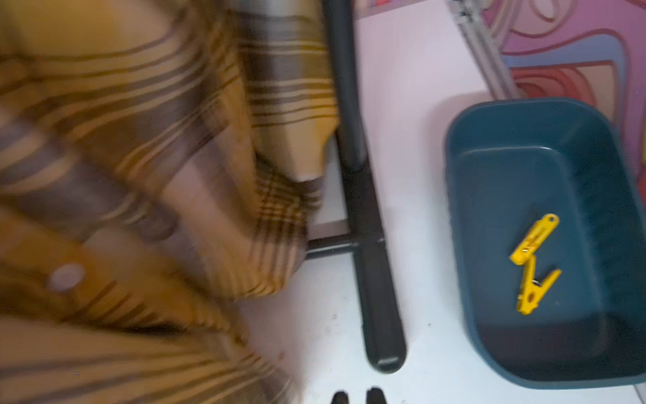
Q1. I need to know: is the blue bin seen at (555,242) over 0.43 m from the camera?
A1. no

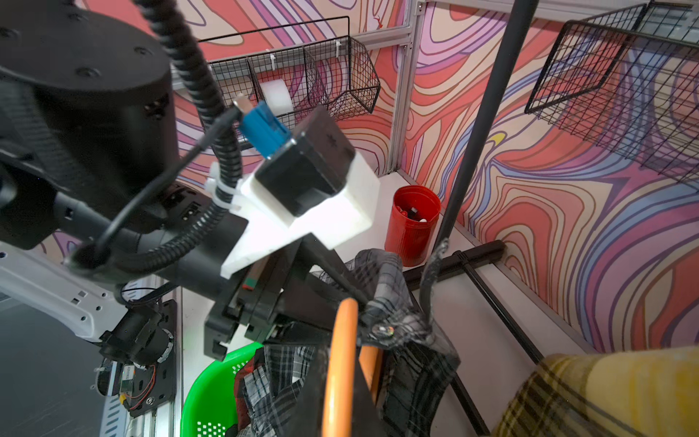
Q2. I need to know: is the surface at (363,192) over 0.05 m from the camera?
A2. yes

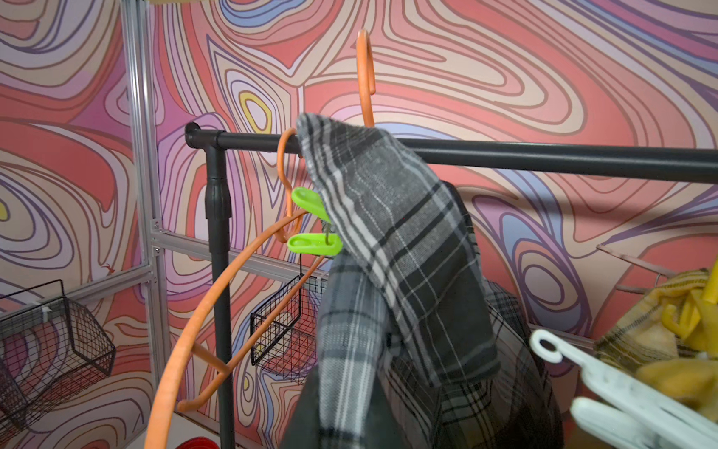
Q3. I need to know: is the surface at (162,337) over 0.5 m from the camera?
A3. yes

